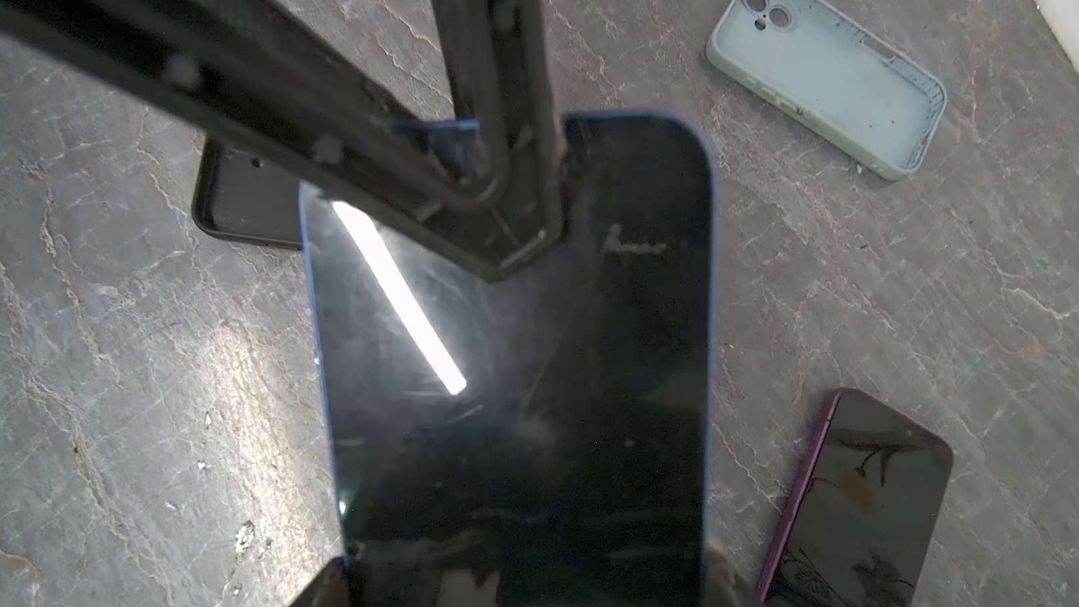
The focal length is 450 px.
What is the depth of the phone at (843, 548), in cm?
22.8
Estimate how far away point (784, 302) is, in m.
0.261
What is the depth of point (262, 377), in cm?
22.6
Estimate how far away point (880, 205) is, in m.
0.280
